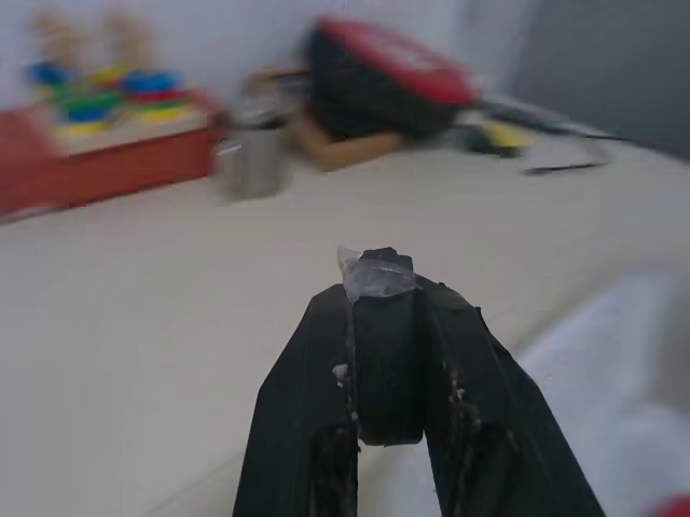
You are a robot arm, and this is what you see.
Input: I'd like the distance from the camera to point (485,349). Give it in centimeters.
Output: 6.7
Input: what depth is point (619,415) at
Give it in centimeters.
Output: 25.1
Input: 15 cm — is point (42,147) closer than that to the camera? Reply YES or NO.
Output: NO.
